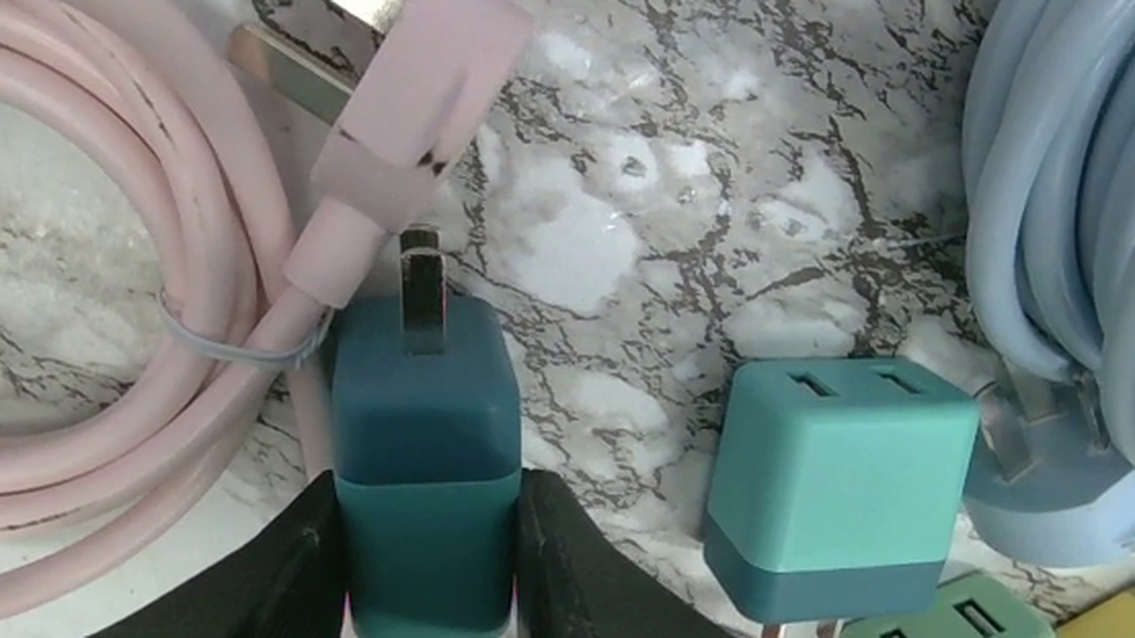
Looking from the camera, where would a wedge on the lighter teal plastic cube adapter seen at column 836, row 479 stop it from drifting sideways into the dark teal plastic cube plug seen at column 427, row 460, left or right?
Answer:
left
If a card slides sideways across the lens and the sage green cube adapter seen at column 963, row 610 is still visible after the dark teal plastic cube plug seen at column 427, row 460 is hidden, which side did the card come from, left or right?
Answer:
left
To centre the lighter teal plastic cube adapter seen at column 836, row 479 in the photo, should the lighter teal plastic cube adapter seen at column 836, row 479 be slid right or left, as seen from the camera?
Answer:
left
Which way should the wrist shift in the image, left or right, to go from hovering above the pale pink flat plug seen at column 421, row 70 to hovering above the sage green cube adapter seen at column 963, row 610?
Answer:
right
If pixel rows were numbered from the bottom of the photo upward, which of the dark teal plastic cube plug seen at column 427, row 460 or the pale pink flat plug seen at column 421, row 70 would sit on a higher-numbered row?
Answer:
the pale pink flat plug
